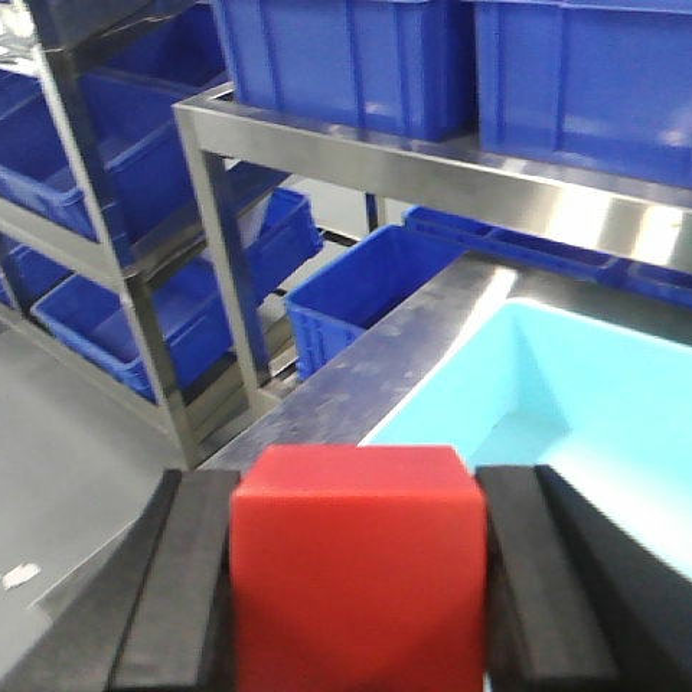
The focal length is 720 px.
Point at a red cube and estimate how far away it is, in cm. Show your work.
Location: (359, 557)
Edge pixels: (231, 568), (486, 568)
Size in the image = 486 - 231 = 255 px
Real size: about 3.3 cm
Depth = focal length * real size / size in the image = 720 * 3.3 / 255 = 9.3 cm
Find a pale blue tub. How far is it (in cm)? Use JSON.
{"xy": [645, 433], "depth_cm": 47.7}
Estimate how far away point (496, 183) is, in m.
0.684
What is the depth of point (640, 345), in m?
0.448
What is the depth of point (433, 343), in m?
0.637
